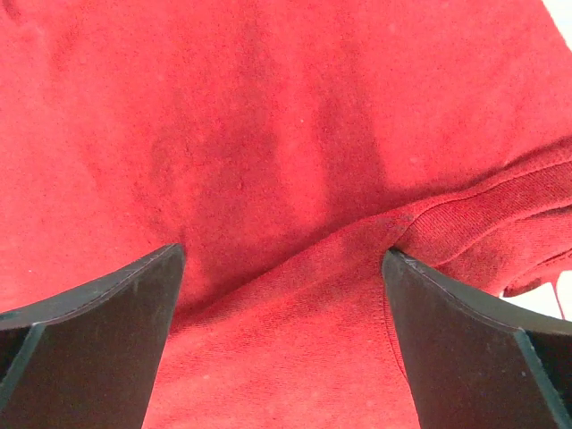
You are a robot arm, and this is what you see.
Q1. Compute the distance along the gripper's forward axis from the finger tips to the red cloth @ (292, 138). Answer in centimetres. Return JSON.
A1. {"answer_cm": 3.2}

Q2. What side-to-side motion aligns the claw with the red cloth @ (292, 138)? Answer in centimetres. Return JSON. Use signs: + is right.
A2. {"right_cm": 0.5}

